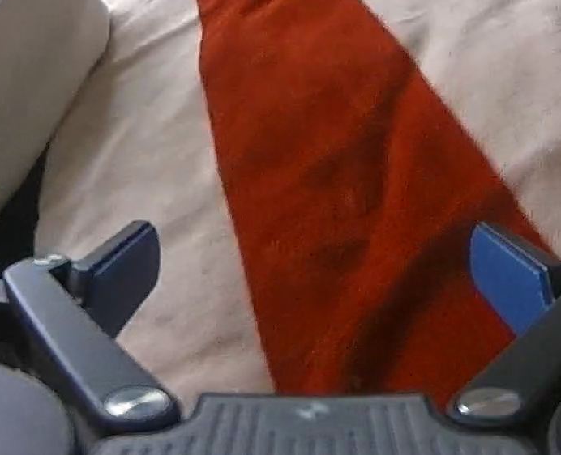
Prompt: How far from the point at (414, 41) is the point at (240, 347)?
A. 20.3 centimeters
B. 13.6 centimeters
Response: B. 13.6 centimeters

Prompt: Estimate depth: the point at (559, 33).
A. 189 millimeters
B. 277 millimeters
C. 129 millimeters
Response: A. 189 millimeters

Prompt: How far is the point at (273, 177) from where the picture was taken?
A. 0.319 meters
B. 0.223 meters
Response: B. 0.223 meters

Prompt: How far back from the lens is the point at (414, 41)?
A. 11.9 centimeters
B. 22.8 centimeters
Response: B. 22.8 centimeters

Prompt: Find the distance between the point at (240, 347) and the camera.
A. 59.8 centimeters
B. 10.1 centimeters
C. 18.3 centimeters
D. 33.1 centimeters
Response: C. 18.3 centimeters

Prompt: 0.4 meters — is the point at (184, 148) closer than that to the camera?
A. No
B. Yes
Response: B. Yes

